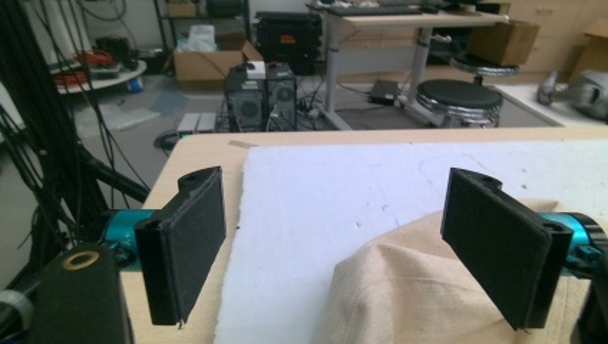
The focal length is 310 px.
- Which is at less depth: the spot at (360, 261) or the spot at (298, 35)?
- Going with the spot at (360, 261).
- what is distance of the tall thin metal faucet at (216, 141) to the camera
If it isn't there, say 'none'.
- none
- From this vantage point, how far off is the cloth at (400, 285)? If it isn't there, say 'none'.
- Its depth is about 15.3 centimeters.
